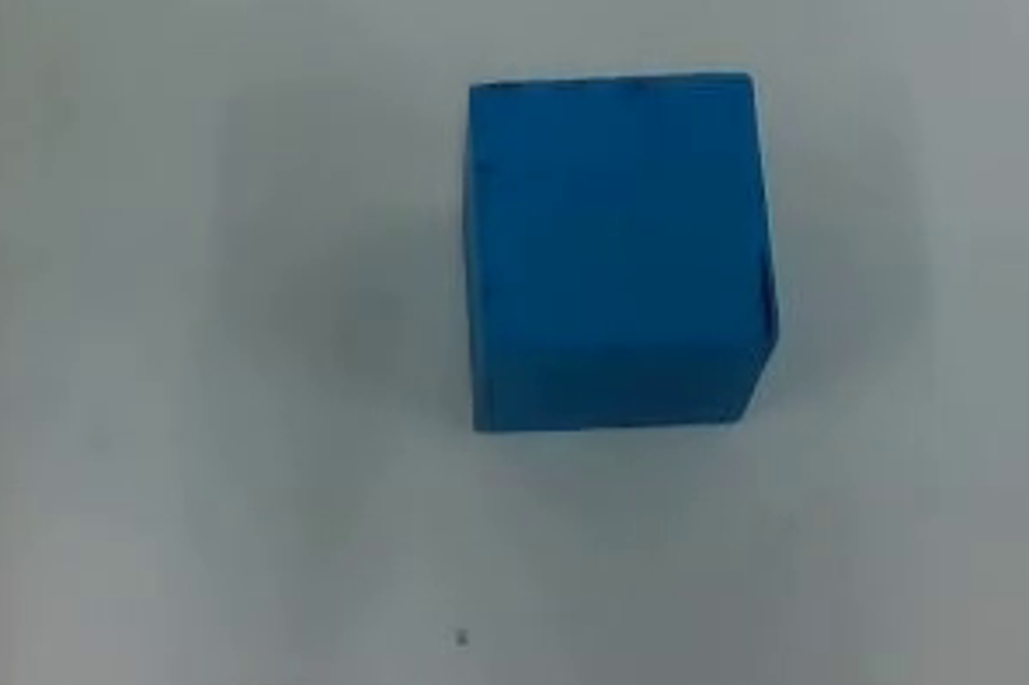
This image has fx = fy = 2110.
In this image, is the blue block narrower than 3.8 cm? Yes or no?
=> No
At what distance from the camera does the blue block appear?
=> Around 35.4 cm
